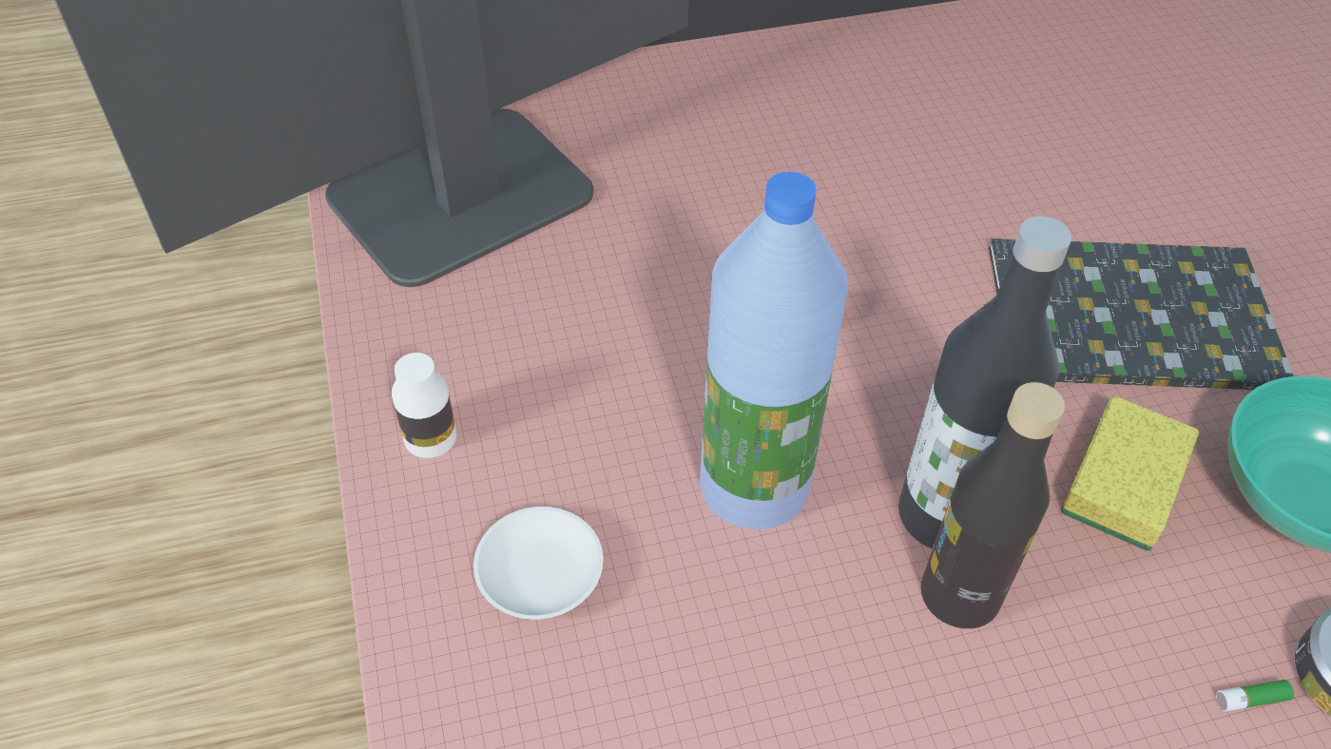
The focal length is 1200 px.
Which one is more distant from the lens: the bottle seen at x=985, y=374 or the bowl seen at x=538, y=563? Tell me briefly.
=> I think the bowl.
Estimate the real-world distance between the monitor seen at x=348, y=104 and the bowl seen at x=538, y=563. Tell me briefly.
=> Just about 420 mm.
Would you say the monitor seen at x=348, y=104 lies more than 700 mm from where the camera is? Answer yes or no.
=> Yes.
